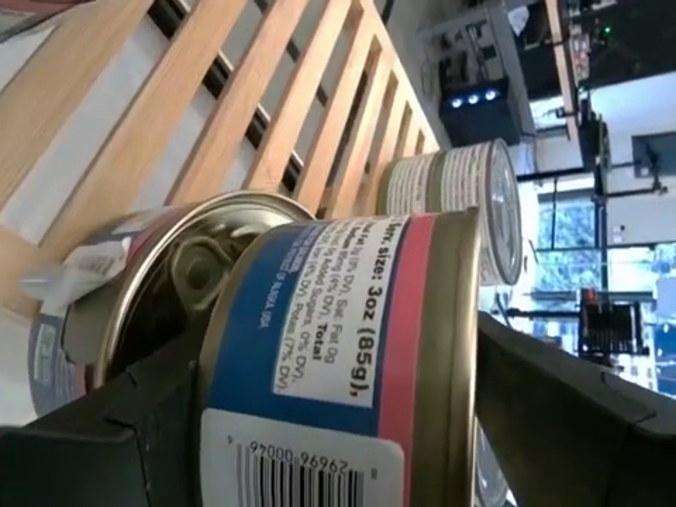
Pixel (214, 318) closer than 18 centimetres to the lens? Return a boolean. True
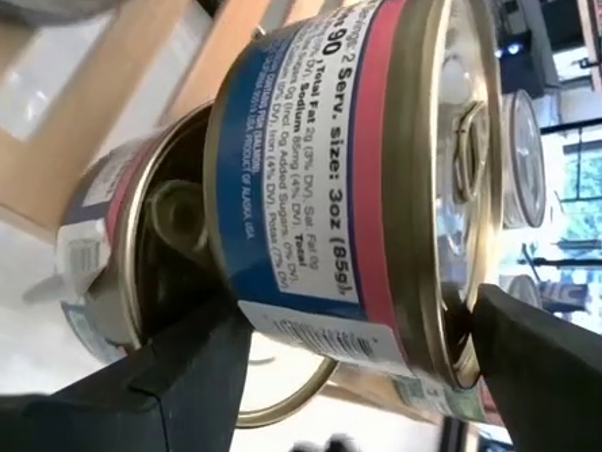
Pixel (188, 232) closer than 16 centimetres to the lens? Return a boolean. True
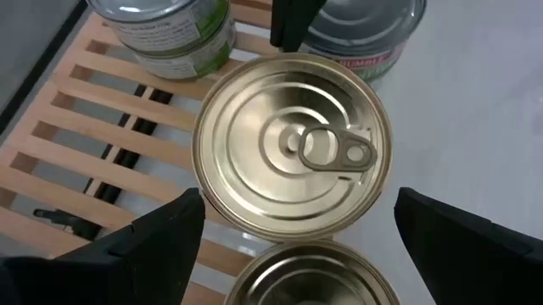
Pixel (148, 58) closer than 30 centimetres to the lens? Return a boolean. True
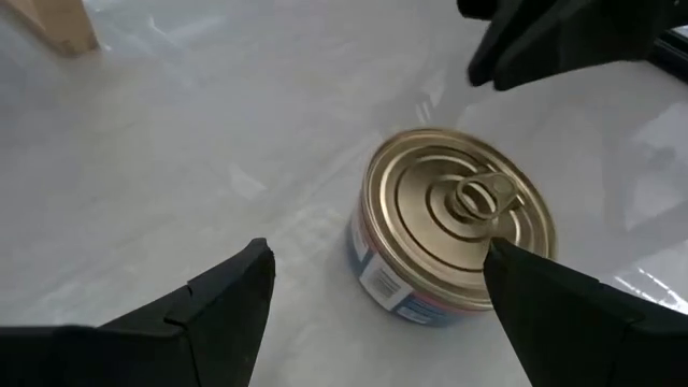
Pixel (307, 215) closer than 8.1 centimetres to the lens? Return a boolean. False
